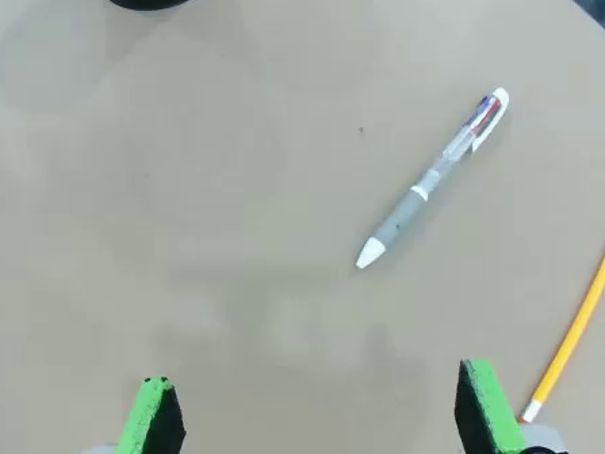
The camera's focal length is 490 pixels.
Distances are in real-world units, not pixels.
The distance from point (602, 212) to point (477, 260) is 0.107 m.
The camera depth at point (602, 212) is 0.285 m.
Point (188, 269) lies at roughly 0.245 m from the camera.
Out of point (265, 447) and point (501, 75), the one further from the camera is point (501, 75).
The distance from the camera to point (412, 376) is 0.251 m.
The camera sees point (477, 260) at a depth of 0.266 m.
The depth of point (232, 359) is 0.240 m.
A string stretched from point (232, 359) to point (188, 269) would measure 0.051 m.
